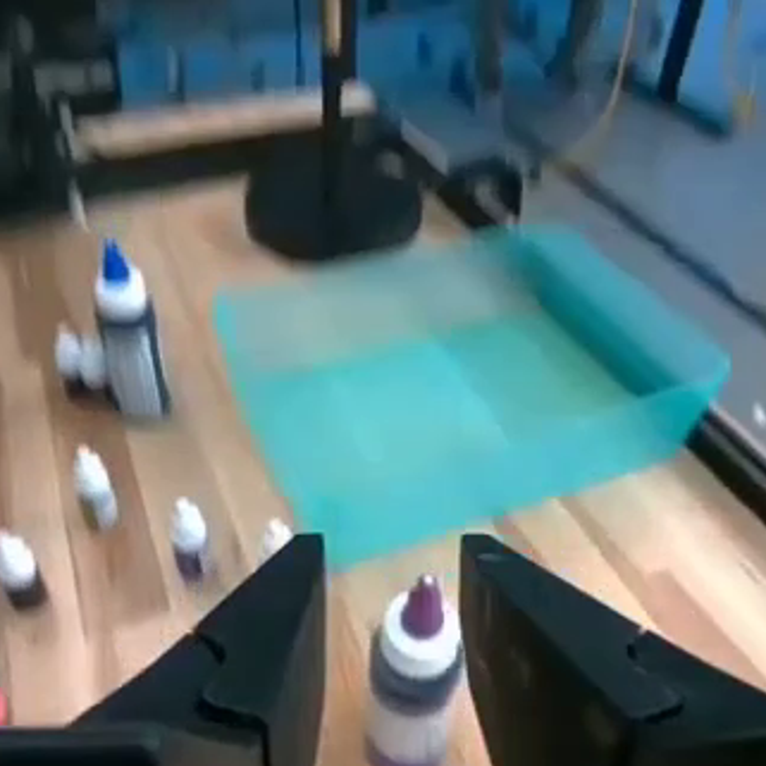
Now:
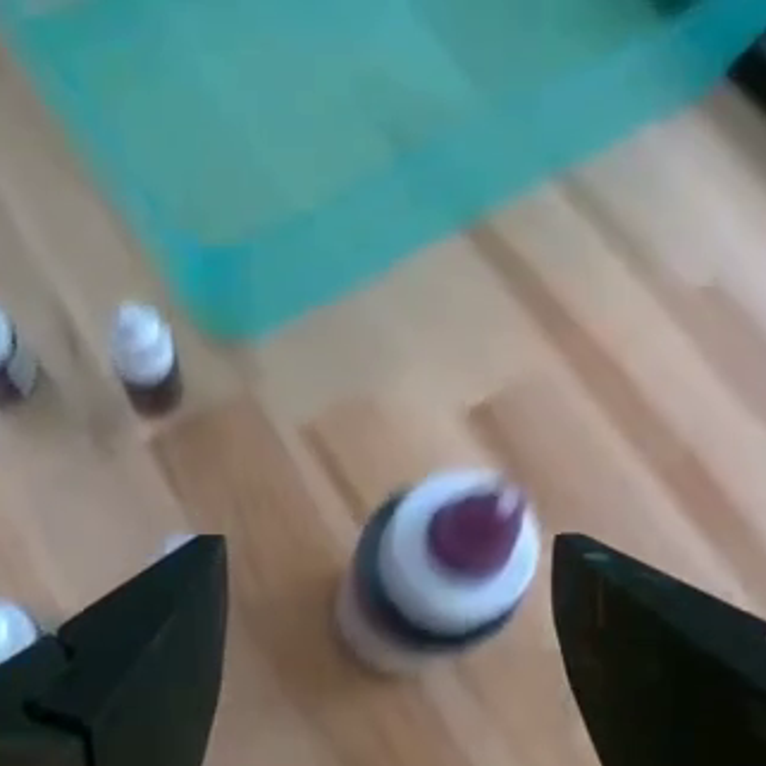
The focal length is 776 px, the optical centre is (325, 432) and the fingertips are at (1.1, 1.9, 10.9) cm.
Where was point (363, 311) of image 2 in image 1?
[420, 558]
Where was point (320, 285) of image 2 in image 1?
[392, 534]
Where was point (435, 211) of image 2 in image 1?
[468, 498]
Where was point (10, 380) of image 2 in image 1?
[199, 563]
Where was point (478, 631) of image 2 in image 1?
[432, 690]
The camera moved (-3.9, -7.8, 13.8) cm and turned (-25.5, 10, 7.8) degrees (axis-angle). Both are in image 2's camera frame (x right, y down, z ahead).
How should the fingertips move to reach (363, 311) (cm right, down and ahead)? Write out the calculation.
In image 1: (420, 558)
Lens distortion: small
With the camera's turn undone = (420, 558) rotated by (25.5, -10, -7.8) degrees = (275, 201)
Parallax in y = 201 - 311 = -110 px
Pixels from centre = 201 - 432 = -231 px
Depth = (focal length × move down - pixels from centre × move ahead) / parallax = (776 × (-7.8) - (-231) × 13.8) / (-110) = (-6052.8 - (-3187.8)) / (-110) = -2865 / (-110) = 26.0 cm
Right of the camera = (x - centre x) × depth / focal length = (363 - 325) × 26.0 / 776 = 1.3 cm
Down from the camera = (y - centre y) × depth / focal length = (311 - 432) × 26.0 / 776 = -4.1 cm
Offset = (right, down, depth) - fingertips = (1.3, -4.1, 26.0) - (1.1, 1.9, 10.9) = (0.2, -6.0, 15.1) cm
Between the fingers? no
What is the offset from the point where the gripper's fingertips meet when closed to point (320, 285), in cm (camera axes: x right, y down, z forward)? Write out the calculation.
In image 1: (392, 534)
Lens distortion: small
With the camera's turn undone = (392, 534) rotated by (25.5, -10, -7.8) degrees = (243, 179)
Parallax in y = 179 - 285 = -106 px
Pixels from centre = 179 - 432 = -253 px
Depth = (focal length × move down - pixels from centre × move ahead) / parallax = (776 × (-7.8) - (-253) × 13.8) / (-106) = (-6052.8 - (-3491.4)) / (-106) = -2561.4 / (-106) = 24.2 cm
Right of the camera = (x - centre x) × depth / focal length = (320 - 325) × 24.2 / 776 = -0.2 cm
Down from the camera = (y - centre y) × depth / focal length = (285 - 432) × 24.2 / 776 = -4.6 cm
Offset = (right, down, depth) - fingertips = (-0.2, -4.6, 24.2) - (1.1, 1.9, 10.9) = (-1.3, -6.5, 13.3) cm
Between the fingers? no
